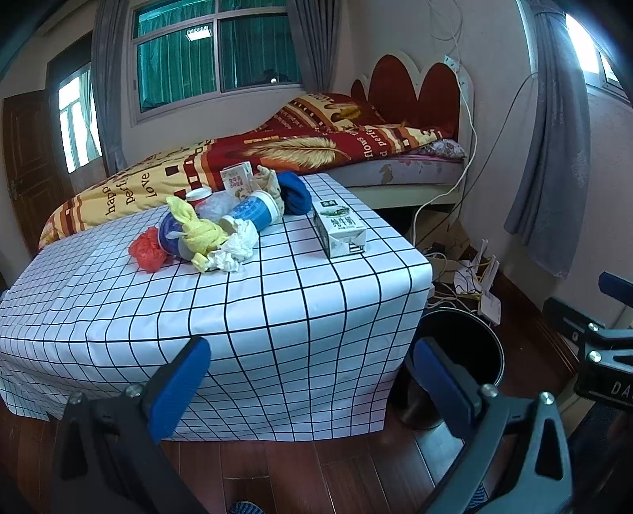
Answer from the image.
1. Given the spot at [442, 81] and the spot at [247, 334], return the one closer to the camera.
The spot at [247, 334].
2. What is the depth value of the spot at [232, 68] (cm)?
153.1 cm.
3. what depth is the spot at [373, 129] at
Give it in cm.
79.2 cm.
